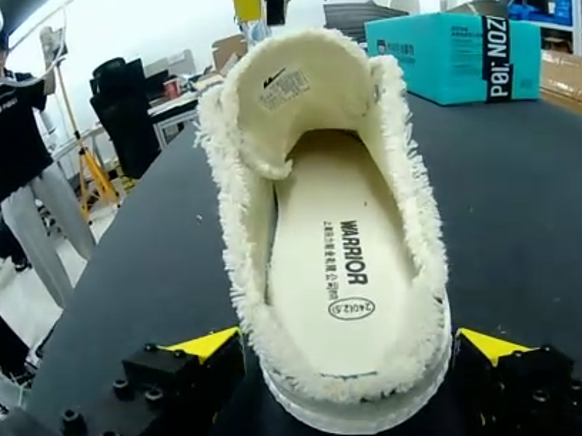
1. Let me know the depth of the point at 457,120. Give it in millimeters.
Looks like 328 mm.
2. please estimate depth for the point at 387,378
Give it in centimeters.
That's 6.5 cm.
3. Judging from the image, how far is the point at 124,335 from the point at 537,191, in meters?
I'd say 0.312 m.
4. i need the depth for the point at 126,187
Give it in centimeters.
251.8 cm or so.
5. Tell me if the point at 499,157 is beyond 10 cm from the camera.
Yes.
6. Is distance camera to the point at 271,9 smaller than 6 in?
No.
